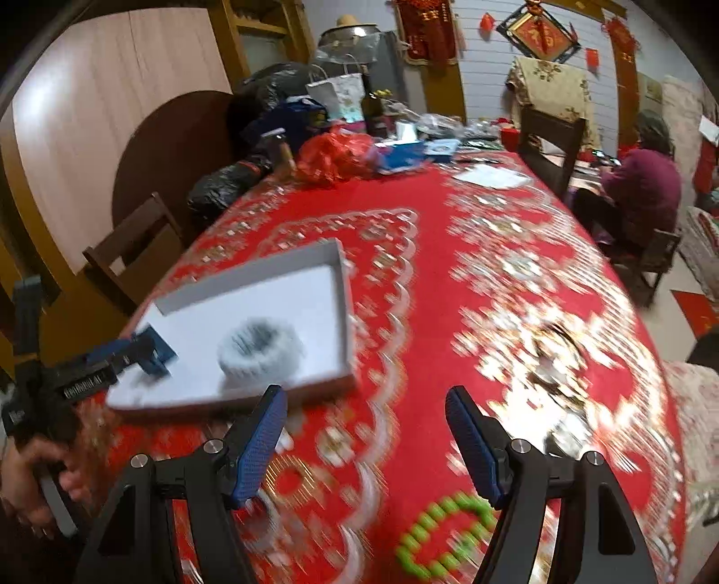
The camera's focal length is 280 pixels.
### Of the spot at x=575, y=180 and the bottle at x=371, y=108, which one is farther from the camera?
the spot at x=575, y=180

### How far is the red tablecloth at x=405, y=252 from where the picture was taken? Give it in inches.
14.3 in

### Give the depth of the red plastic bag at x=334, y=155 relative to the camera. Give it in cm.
61.5 cm

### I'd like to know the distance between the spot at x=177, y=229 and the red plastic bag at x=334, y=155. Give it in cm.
69.7 cm

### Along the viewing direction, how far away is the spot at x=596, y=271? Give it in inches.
10.3 in

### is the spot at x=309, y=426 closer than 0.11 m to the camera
nope

